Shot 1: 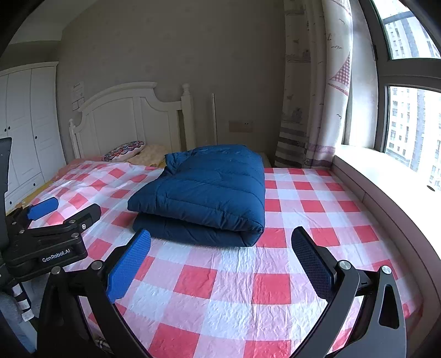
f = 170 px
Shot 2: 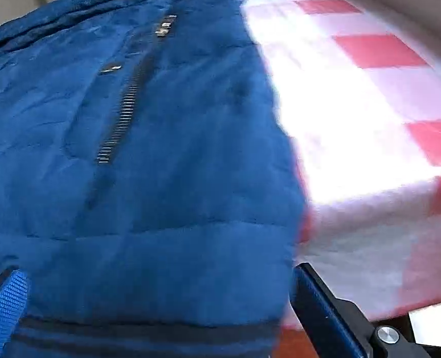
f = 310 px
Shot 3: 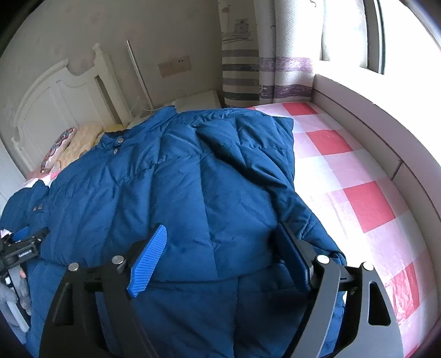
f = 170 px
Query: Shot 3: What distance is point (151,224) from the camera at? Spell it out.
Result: One hundred thirty-two millimetres
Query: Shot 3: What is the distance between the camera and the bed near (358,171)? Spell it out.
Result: One hundred fifty-eight millimetres
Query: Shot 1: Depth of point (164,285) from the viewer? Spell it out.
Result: Two hundred twenty-four millimetres
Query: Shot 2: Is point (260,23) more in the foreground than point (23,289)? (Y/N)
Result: N
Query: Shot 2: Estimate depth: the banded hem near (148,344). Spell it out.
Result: Eighty-one millimetres
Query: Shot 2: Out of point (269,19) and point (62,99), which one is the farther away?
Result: Point (269,19)
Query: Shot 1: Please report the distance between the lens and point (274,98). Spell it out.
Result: One thousand sixty-six millimetres
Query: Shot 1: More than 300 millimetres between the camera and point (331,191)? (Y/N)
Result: Y
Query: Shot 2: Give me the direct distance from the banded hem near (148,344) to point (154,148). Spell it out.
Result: Seventy millimetres
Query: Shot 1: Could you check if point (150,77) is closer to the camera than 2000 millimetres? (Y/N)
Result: Y
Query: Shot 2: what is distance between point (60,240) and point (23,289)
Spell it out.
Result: Twenty-three millimetres
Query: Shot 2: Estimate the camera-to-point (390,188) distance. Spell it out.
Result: One hundred one millimetres
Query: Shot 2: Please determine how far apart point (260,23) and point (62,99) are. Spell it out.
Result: One hundred sixty-nine millimetres
